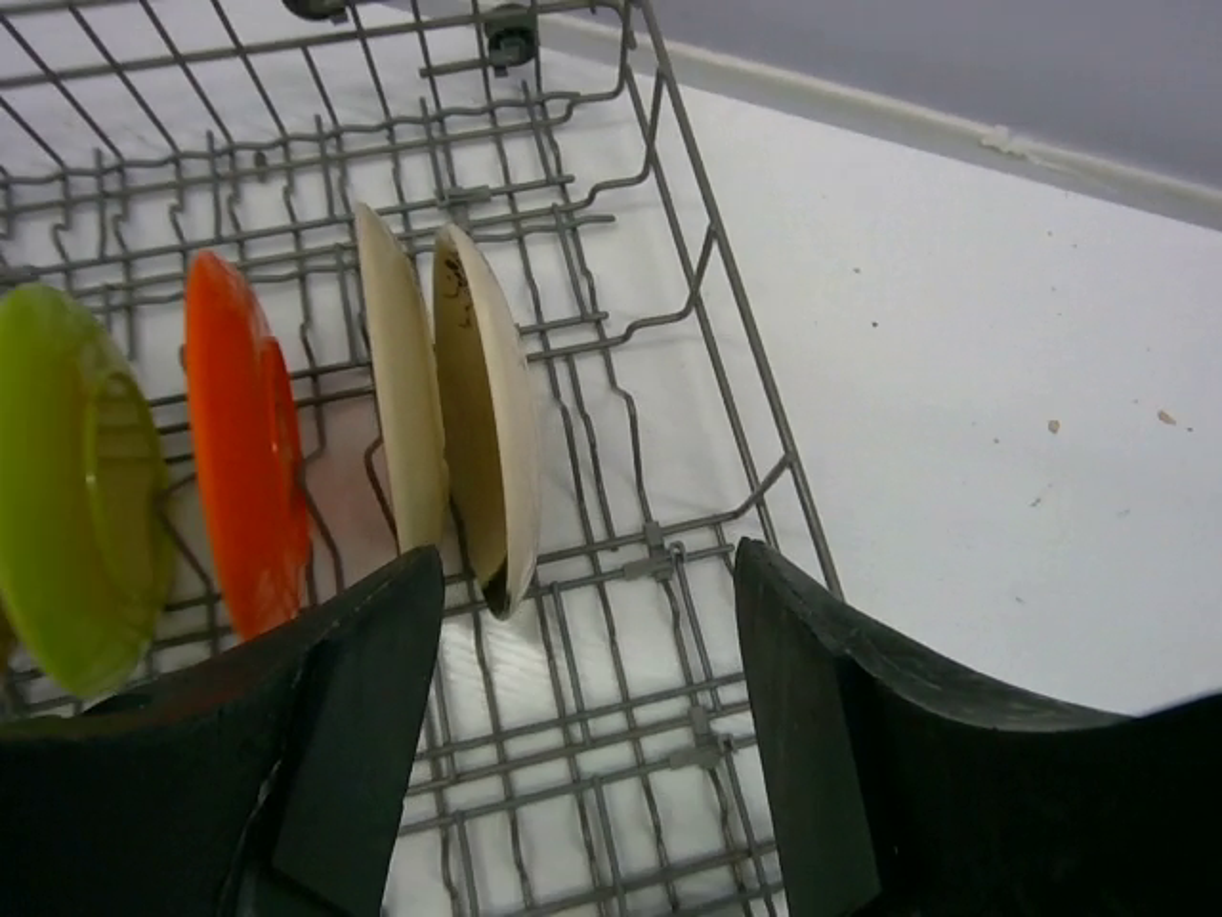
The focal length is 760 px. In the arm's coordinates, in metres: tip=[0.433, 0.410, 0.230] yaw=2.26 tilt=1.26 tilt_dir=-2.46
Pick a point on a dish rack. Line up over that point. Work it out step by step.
Dish rack: pixel (587, 782)
Where the gripper would land: (588, 677)
Gap right in the picture ≈ -0.001 m
Gap up in the picture ≈ -0.043 m
Picture right, in the arm's axes = (cos(yaw), sin(yaw)) = (cos(2.26), sin(2.26)) = (-0.636, 0.772)
Picture up, in the arm's axes = (-sin(yaw), cos(yaw)) = (-0.772, -0.636)
Move = gap right × picture right + gap up × picture up = -0.001 × (-0.636, 0.772) + (-0.043) × (-0.772, -0.636) = (0.034, 0.027) m
New position = tip + move = (0.433, 0.410) + (0.034, 0.027) = (0.467, 0.437) m
Distance to move = √(0.034² + 0.027²) = 0.043 m
Lined up before the move (within 0.02 m)? 0.043 ≥ 0.02, so no
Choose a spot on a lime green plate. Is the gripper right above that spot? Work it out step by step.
Lime green plate: pixel (86, 553)
Where the gripper would land: (588, 677)
Gap right in the picture ≈ -0.158 m
Gap up in the picture ≈ 0.025 m
Picture right, in the arm's axes = (cos(yaw), sin(yaw)) = (cos(2.26), sin(2.26)) = (-0.636, 0.772)
Picture up, in the arm's axes = (-sin(yaw), cos(yaw)) = (-0.772, -0.636)
Move = gap right × picture right + gap up × picture up = -0.158 × (-0.636, 0.772) + 0.025 × (-0.772, -0.636) = (0.081, -0.138) m
New position = tip + move = (0.433, 0.410) + (0.081, -0.138) = (0.514, 0.272) m
Distance to move = √(0.081² + (-0.138)²) = 0.160 m
Lined up (within 0.02 m)? 0.160 ≥ 0.02, so no
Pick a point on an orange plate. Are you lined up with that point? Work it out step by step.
Orange plate: pixel (239, 392)
Where the gripper would land: (588, 677)
Gap right in the picture ≈ -0.106 m
Gap up in the picture ≈ 0.068 m
Picture right, in the arm's axes = (cos(yaw), sin(yaw)) = (cos(2.26), sin(2.26)) = (-0.636, 0.772)
Picture up, in the arm's axes = (-sin(yaw), cos(yaw)) = (-0.772, -0.636)
Move = gap right × picture right + gap up × picture up = -0.106 × (-0.636, 0.772) + 0.068 × (-0.772, -0.636) = (0.015, -0.125) m
New position = tip + move = (0.433, 0.410) + (0.015, -0.125) = (0.448, 0.285) m
Distance to move = √(0.015² + (-0.125)²) = 0.126 m
Lined up (within 0.02 m)? 0.126 ≥ 0.02, so no
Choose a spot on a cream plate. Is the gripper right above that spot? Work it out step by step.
Cream plate: pixel (401, 342)
Where the gripper would land: (588, 677)
Gap right in the picture ≈ -0.057 m
Gap up in the picture ≈ 0.082 m
Picture right, in the arm's axes = (cos(yaw), sin(yaw)) = (cos(2.26), sin(2.26)) = (-0.636, 0.772)
Picture up, in the arm's axes = (-sin(yaw), cos(yaw)) = (-0.772, -0.636)
Move = gap right × picture right + gap up × picture up = -0.057 × (-0.636, 0.772) + 0.082 × (-0.772, -0.636) = (-0.027, -0.096) m
New position = tip + move = (0.433, 0.410) + (-0.027, -0.096) = (0.406, 0.314) m
Distance to move = √((-0.027)² + (-0.096)²) = 0.100 m
Lined up (within 0.02 m)? 0.100 ≥ 0.02, so no
